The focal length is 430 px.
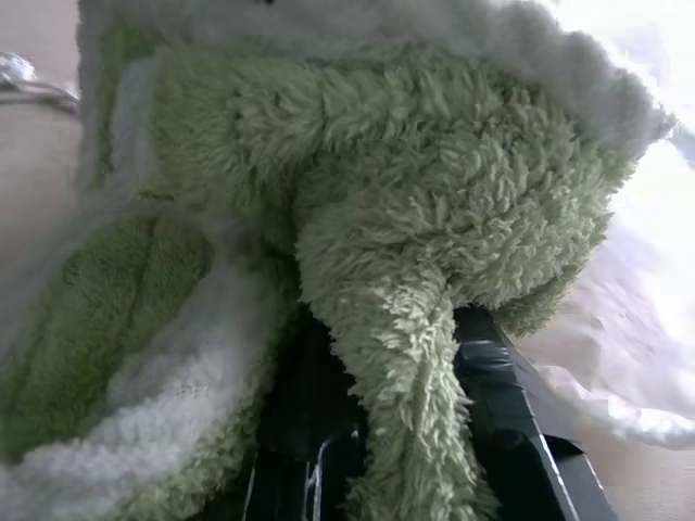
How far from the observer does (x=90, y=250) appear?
8.2 centimetres

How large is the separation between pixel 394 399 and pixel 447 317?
0.01 m

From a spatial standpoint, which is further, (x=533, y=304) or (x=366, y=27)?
(x=533, y=304)

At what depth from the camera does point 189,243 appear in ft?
0.25

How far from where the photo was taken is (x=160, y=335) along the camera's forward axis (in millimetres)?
70

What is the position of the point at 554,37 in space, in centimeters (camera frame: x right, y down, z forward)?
(2.9, -3.0, 5.7)

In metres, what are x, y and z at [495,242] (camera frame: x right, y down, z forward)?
(0.023, -0.003, 0.062)

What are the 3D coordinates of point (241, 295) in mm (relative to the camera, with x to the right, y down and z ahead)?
(-16, 6, 69)

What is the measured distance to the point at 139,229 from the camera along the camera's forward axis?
81 mm

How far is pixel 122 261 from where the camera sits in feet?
0.27

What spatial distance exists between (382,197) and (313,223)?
0.01 m

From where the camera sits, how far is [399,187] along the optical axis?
0.06 metres

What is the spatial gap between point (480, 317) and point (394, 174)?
26 millimetres

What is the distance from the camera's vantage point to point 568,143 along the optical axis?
6.1 cm

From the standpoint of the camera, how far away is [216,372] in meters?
0.06

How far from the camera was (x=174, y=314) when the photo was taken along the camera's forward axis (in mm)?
72

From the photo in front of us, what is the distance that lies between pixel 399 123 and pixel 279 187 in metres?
0.02

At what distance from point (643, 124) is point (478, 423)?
49 millimetres

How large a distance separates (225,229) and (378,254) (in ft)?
0.10

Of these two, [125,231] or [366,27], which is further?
[125,231]

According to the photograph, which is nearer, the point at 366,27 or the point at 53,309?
the point at 366,27
